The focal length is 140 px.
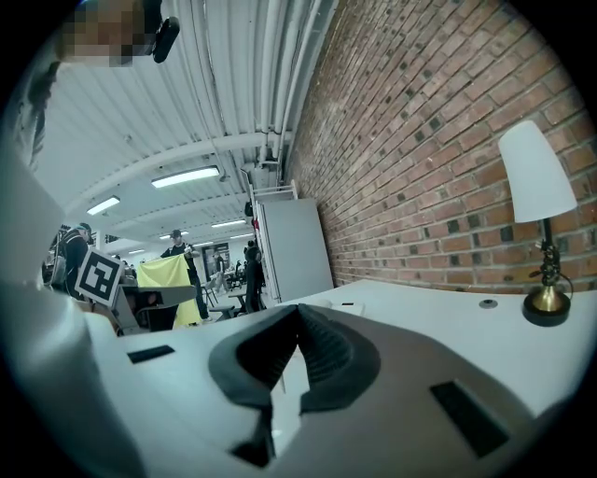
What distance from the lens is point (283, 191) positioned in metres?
1.796

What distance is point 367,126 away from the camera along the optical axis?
22.22 inches

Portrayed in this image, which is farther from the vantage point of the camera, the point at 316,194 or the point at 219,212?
the point at 219,212

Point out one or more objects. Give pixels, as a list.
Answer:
- telephone (345, 305)

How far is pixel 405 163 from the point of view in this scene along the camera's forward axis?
453 millimetres

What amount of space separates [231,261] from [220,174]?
2097 millimetres

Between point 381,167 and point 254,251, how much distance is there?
1298 millimetres

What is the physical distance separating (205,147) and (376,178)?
2.188 meters

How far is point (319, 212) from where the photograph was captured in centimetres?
138.8

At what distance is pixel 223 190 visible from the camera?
312.7cm

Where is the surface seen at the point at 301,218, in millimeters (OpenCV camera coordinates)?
(22, -168, 1219)

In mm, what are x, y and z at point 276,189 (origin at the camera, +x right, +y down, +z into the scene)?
(-299, -648, 1789)

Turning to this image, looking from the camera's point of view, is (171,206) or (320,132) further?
(171,206)

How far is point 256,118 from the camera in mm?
1519

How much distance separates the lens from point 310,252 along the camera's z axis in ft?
3.895

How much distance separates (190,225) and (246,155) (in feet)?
8.433

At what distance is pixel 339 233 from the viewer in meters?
1.100

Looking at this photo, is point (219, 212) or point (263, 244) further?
point (219, 212)
